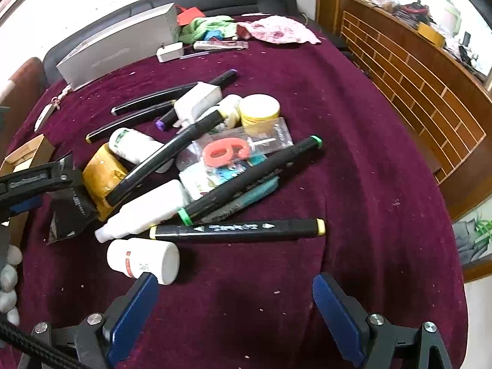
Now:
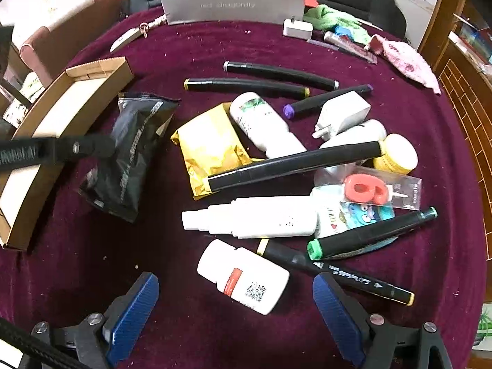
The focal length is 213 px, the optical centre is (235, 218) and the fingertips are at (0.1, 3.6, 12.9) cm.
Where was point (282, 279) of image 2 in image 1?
[161, 249]
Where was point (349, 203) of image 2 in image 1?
[216, 170]
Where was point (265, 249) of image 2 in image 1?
[155, 234]
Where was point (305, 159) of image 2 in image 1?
[160, 155]
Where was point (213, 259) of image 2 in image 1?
[115, 254]
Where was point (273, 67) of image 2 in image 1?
[149, 95]
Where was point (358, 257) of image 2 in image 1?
[246, 209]
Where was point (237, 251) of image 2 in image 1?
[128, 241]
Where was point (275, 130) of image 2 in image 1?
[142, 145]
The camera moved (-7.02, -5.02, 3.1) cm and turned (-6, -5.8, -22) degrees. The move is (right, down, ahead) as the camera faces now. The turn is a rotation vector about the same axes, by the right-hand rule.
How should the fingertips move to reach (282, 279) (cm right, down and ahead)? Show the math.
In image 1: (161, 249)
Lens distortion: small
Without the rotation = (161, 249) rotated by (6, 5.8, 22) degrees = (182, 202)
Shift in x = 182 - 282 = -100 px
Pixels from centre = 182 - 235 = -53 px
Depth = (focal length * move right - pixels from centre * move ahead) / shift = (213 * (-7.02) - (-53) * 3.1) / (-100) = (-1495.26 - (-164.3)) / (-100) = -1330.96 / (-100) = 13.3 cm
Right of the camera ~ 3.1 cm
Down from the camera ~ 4.1 cm
From the fingertips = (right, down, depth) - fingertips = (3.1, 4.1, 13.3) - (0.1, 3.6, 12.9) = (3.0, 0.5, 0.4) cm
Would closing now pinch that exact spot? maybe
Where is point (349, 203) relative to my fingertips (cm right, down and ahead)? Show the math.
In image 1: (216, 170)
Lens distortion: too large to triangulate
Estimated depth ~ 15.3 cm
Right of the camera ~ 9.2 cm
Down from the camera ~ -1.2 cm
From the fingertips = (right, down, depth) - fingertips = (9.2, -1.2, 15.3) - (0.1, 3.6, 12.9) = (9.1, -4.8, 2.4) cm
Would closing now pinch that exact spot? no
